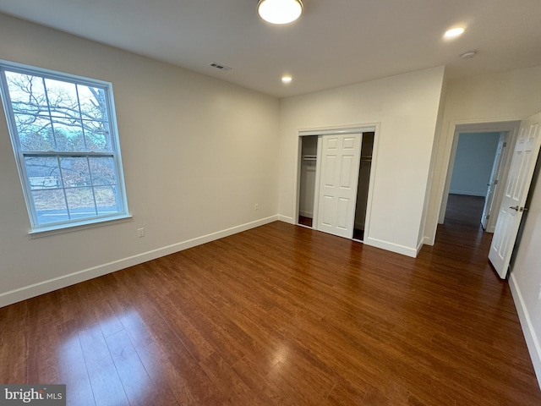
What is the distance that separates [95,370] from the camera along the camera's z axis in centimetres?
155

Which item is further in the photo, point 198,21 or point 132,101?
point 132,101

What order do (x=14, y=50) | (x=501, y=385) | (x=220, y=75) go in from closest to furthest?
(x=501, y=385) → (x=14, y=50) → (x=220, y=75)

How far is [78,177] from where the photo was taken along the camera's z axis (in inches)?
98.6

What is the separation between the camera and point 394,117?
3.29m

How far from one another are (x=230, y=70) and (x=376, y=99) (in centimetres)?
228

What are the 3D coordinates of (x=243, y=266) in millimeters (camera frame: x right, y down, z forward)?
(-373, 883, 3057)

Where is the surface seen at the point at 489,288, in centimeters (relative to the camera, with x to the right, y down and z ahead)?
(265, 103, 264)

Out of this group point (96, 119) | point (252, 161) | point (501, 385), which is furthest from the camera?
point (252, 161)

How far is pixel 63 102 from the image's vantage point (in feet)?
7.71

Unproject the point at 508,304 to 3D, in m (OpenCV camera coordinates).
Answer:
(2.55, 1.09, 2.34)

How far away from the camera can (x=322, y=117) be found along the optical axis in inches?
161

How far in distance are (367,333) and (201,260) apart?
2.26 m

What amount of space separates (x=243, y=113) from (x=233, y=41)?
5.56 ft

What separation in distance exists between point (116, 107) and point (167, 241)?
1.89 meters

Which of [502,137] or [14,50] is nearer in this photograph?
[14,50]

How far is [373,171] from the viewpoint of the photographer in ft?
11.9

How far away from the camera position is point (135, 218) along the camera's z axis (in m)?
2.96

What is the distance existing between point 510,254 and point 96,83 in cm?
536

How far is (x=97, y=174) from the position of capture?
8.67 feet

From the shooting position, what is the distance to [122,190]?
2.83 meters

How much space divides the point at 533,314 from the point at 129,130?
14.9ft
